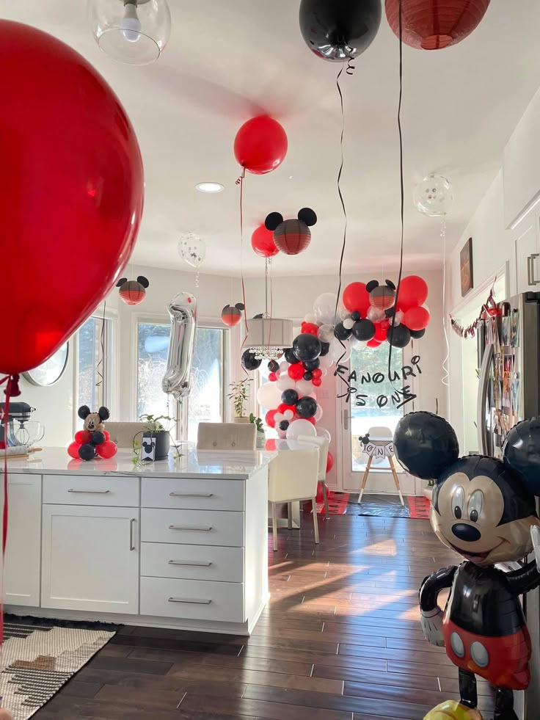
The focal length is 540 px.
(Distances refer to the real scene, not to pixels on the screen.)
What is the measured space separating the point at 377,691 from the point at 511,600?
971 mm

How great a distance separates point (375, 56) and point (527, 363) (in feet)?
4.38

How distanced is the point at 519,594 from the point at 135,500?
6.10 feet

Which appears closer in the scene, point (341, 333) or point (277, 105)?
point (277, 105)

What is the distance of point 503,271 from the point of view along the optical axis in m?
3.09

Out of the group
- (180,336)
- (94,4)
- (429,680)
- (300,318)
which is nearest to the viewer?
(94,4)

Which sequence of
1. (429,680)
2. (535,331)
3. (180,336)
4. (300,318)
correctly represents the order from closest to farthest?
1. (535,331)
2. (429,680)
3. (180,336)
4. (300,318)

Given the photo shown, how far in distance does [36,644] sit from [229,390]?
4.18m

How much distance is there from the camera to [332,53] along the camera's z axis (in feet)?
4.87

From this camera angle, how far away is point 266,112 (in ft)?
8.48

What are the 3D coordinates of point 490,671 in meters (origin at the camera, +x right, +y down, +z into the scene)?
(0.62, 0.88, 1.51)

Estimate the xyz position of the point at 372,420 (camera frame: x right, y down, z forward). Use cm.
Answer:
(122, 73, 639)

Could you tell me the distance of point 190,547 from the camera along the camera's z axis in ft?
8.80

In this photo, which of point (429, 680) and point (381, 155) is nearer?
point (429, 680)

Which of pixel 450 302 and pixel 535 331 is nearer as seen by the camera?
pixel 535 331

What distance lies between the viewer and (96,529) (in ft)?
9.16

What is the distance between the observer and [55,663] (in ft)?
7.86

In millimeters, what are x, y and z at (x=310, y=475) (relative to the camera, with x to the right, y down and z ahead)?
(324, 921, 4254)

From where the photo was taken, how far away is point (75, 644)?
8.41 ft

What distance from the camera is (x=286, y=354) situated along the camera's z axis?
559 centimetres

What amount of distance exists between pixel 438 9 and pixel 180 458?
8.71 ft

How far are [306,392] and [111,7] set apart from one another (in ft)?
14.9

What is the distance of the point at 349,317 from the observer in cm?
498
